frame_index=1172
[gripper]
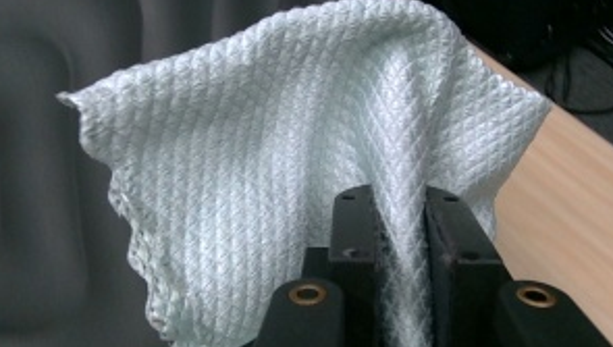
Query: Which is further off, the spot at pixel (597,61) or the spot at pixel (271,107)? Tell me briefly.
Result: The more distant is the spot at pixel (597,61).
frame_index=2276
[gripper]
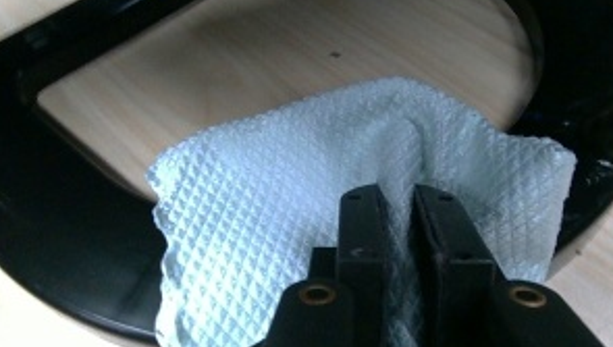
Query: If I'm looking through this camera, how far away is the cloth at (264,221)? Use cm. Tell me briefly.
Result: I'd estimate 11.5 centimeters.
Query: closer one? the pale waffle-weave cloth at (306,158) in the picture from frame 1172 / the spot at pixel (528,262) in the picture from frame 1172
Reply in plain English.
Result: Should be the pale waffle-weave cloth at (306,158) in the picture from frame 1172.
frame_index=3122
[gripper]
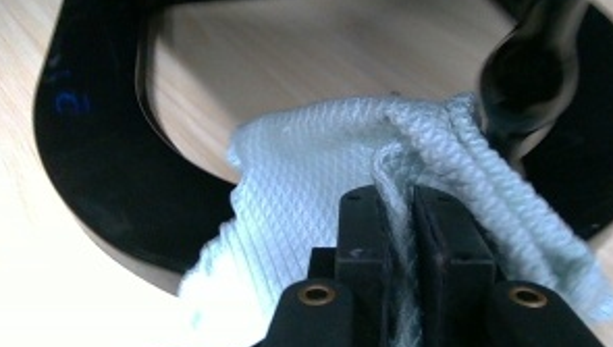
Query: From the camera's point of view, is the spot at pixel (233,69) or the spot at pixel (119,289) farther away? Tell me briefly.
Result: Probably the spot at pixel (233,69).
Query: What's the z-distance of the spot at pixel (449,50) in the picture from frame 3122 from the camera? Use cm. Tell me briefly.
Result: About 22.6 centimeters.
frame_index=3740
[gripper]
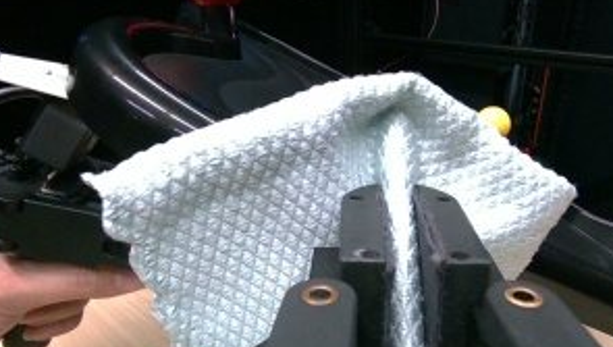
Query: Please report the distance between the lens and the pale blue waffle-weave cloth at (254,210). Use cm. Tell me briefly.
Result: Its depth is about 9.8 centimeters.
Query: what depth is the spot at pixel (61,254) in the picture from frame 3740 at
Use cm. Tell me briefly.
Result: Close to 22.1 centimeters.
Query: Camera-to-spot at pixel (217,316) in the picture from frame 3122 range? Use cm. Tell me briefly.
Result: Its depth is about 9.8 centimeters.
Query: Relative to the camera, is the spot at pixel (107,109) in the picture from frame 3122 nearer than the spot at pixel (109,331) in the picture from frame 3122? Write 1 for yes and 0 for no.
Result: 0
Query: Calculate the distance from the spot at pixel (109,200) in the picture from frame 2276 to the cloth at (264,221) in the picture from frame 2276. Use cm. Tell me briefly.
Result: 6.2 centimeters or so.
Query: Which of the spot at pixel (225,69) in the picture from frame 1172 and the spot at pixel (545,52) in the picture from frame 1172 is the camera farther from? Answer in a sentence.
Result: The spot at pixel (545,52) in the picture from frame 1172 is deeper.
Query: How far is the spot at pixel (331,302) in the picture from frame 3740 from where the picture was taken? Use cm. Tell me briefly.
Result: 6.6 centimeters, roughly.
